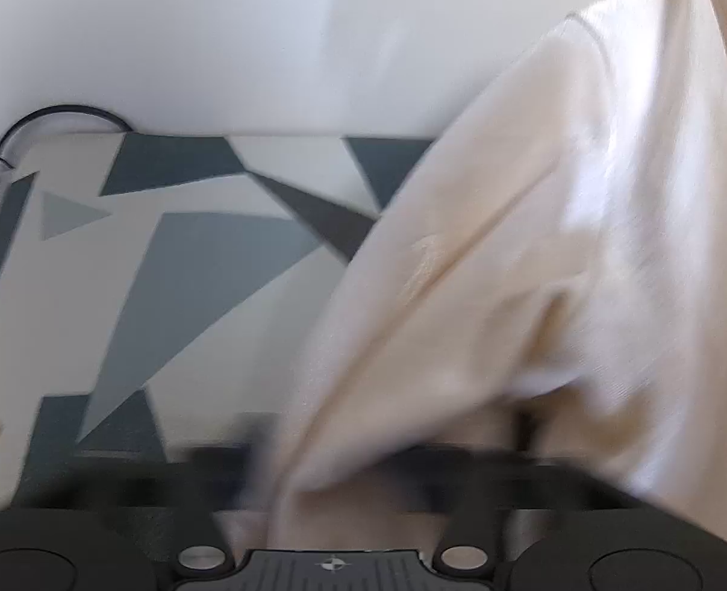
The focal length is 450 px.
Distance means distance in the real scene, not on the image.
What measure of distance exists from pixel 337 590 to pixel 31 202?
0.329 m

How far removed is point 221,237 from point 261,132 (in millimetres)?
142

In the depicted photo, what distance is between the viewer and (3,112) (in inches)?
10.58

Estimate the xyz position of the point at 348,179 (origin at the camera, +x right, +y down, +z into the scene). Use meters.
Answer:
(-0.010, -0.082, 0.313)

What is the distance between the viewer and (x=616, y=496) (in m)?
0.075

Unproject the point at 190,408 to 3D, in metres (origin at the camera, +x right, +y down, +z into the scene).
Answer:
(-0.072, 0.047, 0.175)

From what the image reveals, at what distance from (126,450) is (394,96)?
1.072 ft

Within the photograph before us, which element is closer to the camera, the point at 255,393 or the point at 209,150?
the point at 255,393

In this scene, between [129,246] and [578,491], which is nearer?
[578,491]

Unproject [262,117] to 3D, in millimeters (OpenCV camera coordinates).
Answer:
(-80, -147, 344)

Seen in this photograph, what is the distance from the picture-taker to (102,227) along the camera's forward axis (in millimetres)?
251

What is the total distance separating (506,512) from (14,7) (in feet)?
1.383

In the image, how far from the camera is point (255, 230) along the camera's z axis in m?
0.261

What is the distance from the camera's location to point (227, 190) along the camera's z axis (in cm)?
28.8

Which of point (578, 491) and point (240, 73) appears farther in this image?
point (240, 73)

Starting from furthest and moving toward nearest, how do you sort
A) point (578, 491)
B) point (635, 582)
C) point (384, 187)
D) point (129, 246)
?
point (384, 187) > point (129, 246) > point (578, 491) > point (635, 582)

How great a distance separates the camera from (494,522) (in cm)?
6.9

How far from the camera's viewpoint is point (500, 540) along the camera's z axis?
0.210 feet

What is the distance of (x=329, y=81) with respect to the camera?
1.098ft

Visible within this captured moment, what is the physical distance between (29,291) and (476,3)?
0.385 meters

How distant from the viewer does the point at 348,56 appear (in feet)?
1.062

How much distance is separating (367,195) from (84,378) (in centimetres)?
20.8

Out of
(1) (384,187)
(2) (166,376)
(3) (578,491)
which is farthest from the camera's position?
(1) (384,187)
